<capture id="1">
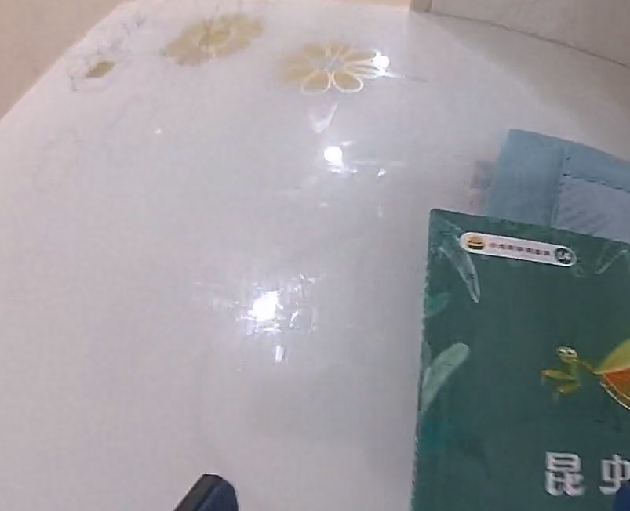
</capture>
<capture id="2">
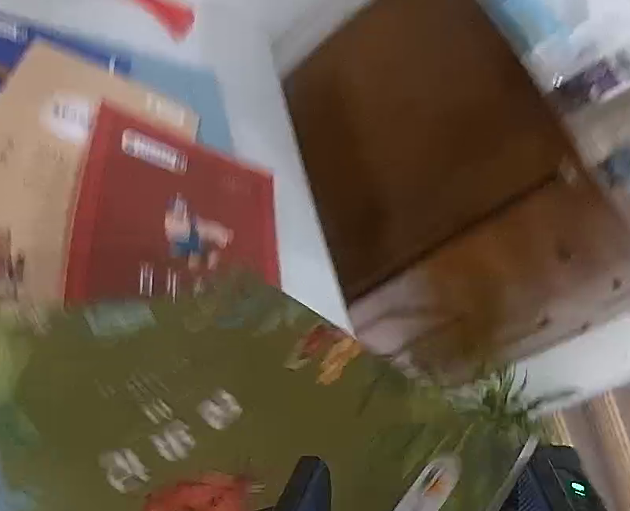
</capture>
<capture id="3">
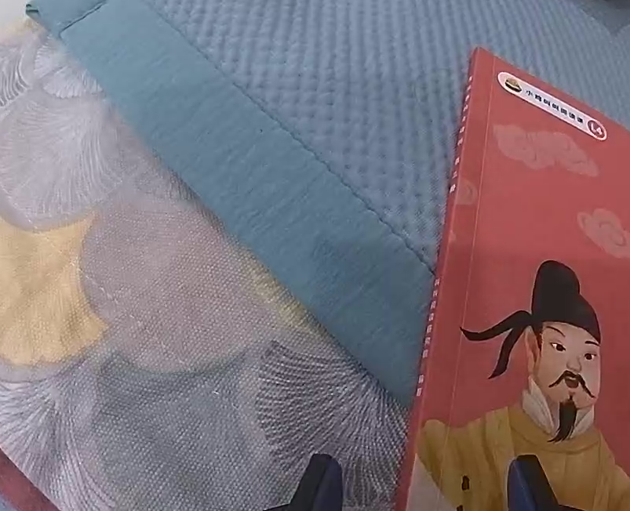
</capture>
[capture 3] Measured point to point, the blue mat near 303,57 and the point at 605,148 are 131 mm apart.
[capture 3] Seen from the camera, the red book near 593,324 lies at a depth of 142 mm.
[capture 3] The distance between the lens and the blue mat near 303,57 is 168 mm.
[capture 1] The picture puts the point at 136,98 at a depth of 325 mm.
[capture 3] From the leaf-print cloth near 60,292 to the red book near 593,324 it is 166 mm.
